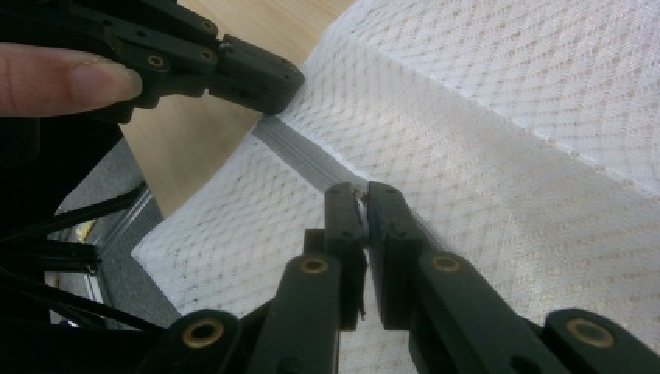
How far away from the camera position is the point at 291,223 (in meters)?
0.149

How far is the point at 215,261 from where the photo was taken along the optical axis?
0.156m

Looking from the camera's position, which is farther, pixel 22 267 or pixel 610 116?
pixel 22 267

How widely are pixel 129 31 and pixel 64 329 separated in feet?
0.882

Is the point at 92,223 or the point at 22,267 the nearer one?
the point at 22,267

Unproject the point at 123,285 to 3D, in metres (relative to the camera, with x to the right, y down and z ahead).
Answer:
(-0.727, 0.351, 1.189)

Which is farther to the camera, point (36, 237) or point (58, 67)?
point (36, 237)

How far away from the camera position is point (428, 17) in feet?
0.490

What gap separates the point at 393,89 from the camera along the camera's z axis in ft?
0.484

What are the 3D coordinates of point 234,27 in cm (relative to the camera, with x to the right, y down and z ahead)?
(-6.2, -10.4, 21.9)

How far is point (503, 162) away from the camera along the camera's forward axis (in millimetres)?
120

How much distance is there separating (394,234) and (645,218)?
8.1 cm

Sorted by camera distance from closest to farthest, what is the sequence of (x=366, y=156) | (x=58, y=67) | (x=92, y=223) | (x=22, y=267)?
1. (x=58, y=67)
2. (x=366, y=156)
3. (x=22, y=267)
4. (x=92, y=223)

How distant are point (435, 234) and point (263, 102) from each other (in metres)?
0.097

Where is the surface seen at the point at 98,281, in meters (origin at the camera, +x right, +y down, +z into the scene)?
(-0.850, 0.348, 1.237)

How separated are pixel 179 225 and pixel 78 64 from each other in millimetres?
87

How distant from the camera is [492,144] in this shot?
123 millimetres

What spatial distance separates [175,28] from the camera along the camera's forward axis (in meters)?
0.137

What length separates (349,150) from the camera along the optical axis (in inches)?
5.88

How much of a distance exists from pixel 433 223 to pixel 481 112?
1.80 inches

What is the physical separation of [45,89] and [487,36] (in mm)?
154

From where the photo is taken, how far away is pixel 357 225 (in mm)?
80

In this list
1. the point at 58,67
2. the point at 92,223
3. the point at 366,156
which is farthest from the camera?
the point at 92,223
